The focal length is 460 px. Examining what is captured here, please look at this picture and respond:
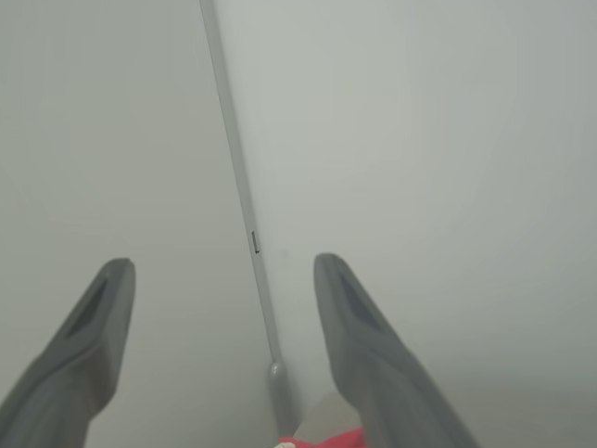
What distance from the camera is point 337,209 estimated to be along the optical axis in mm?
648

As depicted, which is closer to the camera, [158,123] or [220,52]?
[158,123]

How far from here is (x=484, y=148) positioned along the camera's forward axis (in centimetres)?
55.1

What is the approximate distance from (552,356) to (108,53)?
64.1 centimetres

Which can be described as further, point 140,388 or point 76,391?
point 140,388

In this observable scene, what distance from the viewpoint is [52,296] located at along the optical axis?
41.8cm

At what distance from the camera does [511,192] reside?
0.555 meters

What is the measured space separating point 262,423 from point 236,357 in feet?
0.453

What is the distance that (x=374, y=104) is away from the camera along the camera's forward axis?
1.909ft

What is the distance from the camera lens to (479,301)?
61.1cm

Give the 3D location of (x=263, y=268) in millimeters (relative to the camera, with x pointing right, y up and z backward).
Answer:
(-56, -72, -732)

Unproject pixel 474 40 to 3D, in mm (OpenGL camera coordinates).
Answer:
(190, 200, -519)

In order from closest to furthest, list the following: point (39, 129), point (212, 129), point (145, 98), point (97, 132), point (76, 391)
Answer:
point (76, 391) → point (39, 129) → point (97, 132) → point (145, 98) → point (212, 129)

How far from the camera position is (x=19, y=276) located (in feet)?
1.288

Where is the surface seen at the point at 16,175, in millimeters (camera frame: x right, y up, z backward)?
(-259, 45, -392)

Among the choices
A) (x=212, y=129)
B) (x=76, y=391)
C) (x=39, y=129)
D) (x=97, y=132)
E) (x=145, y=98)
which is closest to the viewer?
(x=76, y=391)

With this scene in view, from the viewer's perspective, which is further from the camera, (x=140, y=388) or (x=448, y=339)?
(x=448, y=339)

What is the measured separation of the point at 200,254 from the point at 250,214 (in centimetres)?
13.1

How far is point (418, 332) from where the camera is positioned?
25.95 inches

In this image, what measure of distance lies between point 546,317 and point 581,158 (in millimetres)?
197

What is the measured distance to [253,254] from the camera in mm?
705

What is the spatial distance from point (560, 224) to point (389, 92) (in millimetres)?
247

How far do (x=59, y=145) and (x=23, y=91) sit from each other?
5.8cm
